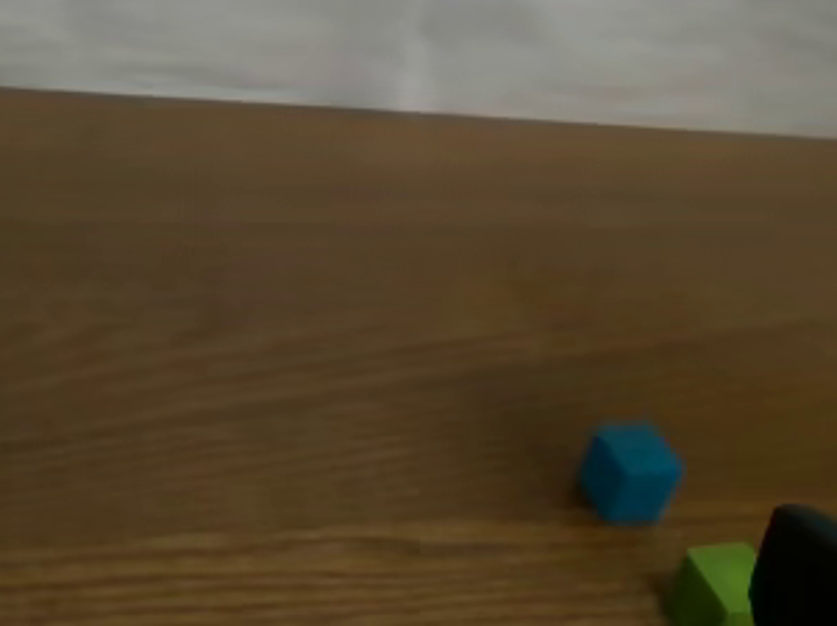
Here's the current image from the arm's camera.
**Question:** How wide should I open the fingers to get around the blue cube?
**Answer:** A grasp on the blue cube requires a jaw opening of about 3.6 cm.

**Question:** Need depth of the blue cube from the camera.
**Answer:** The blue cube lies at roughly 34.3 cm from the camera.

